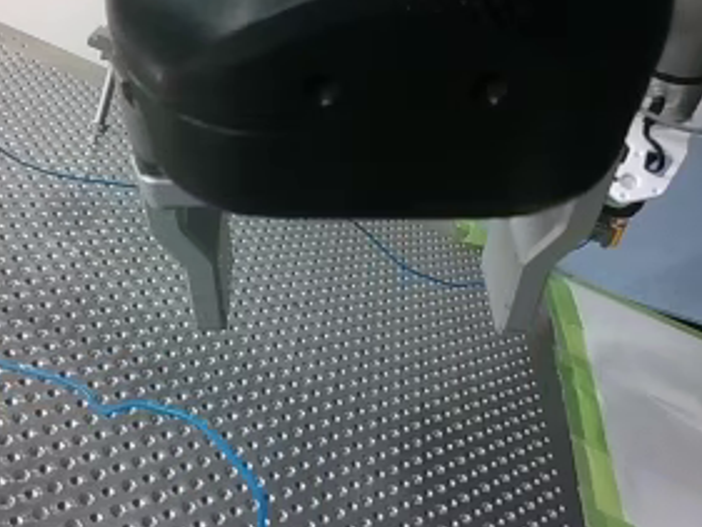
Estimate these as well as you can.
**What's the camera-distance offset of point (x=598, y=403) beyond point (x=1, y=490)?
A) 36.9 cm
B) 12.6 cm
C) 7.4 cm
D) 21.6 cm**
A

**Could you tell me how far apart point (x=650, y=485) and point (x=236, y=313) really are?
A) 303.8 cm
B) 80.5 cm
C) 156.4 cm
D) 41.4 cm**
D

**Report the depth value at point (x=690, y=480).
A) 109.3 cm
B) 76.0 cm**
B

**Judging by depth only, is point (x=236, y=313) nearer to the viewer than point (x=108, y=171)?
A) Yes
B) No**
A

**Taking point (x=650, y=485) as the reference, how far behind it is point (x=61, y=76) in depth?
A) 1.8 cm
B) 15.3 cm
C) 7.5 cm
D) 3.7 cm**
B

